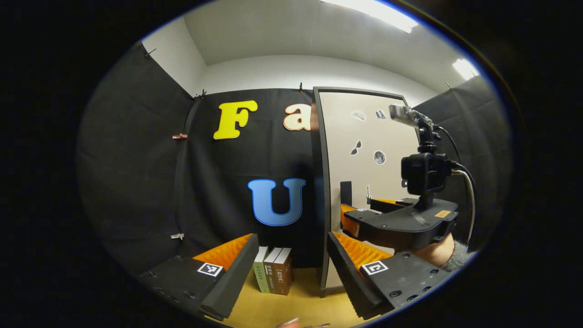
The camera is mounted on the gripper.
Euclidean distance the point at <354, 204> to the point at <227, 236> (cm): 72.1
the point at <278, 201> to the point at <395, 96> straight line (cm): 77.5
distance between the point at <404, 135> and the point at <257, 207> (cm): 75.4
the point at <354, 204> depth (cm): 35.1
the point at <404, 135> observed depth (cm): 35.6
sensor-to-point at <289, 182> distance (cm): 77.5
